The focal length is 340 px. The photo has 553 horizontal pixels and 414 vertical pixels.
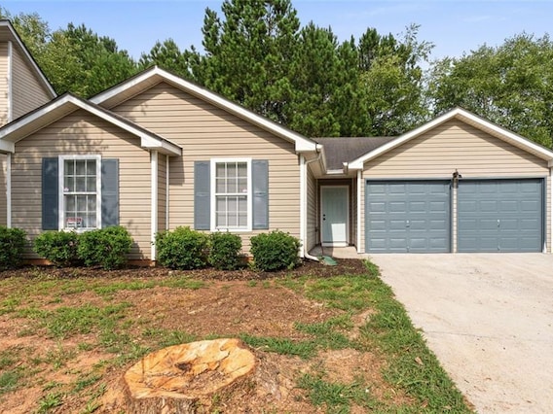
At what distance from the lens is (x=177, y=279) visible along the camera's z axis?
22.0ft

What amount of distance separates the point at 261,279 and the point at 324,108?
48.4ft

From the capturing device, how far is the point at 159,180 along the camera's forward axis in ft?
26.0

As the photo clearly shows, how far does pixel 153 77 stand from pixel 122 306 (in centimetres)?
581

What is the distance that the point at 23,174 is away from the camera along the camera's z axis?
7.91 m

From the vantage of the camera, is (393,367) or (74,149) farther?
(74,149)

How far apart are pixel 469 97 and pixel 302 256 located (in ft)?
81.3

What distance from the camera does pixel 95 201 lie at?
785cm

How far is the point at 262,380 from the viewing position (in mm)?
2638

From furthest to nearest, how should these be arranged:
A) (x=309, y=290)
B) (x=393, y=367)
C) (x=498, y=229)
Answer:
1. (x=498, y=229)
2. (x=309, y=290)
3. (x=393, y=367)

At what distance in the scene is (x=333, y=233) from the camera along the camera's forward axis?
491 inches

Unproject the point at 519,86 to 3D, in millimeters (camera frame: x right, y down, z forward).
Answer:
(17707, -8762, 24320)

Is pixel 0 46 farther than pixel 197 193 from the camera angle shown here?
Yes

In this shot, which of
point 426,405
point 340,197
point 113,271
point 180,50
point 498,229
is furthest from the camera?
point 180,50

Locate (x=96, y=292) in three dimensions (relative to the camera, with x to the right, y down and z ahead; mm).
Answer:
(-3008, 1429, 5826)

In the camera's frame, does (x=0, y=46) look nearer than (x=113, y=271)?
No

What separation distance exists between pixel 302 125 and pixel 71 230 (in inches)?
529

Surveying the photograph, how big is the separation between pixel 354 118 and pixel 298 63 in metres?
4.55

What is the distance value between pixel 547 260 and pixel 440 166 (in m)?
3.64

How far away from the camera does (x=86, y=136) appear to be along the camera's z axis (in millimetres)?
7888

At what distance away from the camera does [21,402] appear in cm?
270

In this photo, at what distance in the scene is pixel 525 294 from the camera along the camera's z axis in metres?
5.76

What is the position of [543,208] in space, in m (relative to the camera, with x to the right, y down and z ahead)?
(7.79, 0.04, 9.70)
